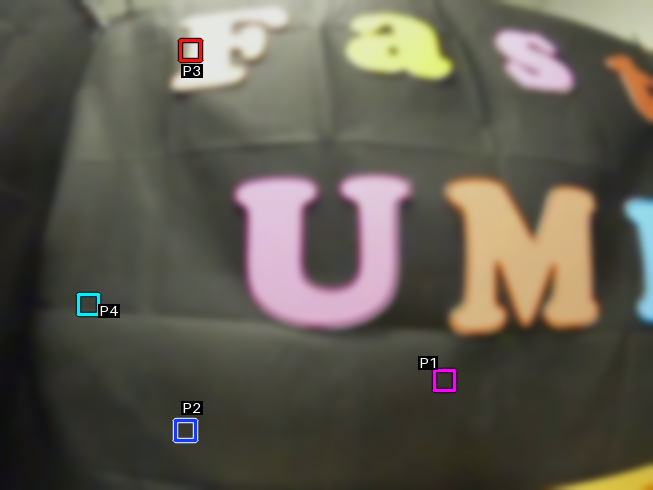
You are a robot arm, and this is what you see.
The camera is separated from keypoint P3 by 83.9 centimeters.
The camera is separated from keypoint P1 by 64.0 centimeters.
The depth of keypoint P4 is 66.9 centimeters.
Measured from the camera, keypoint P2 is 60.9 centimeters away.
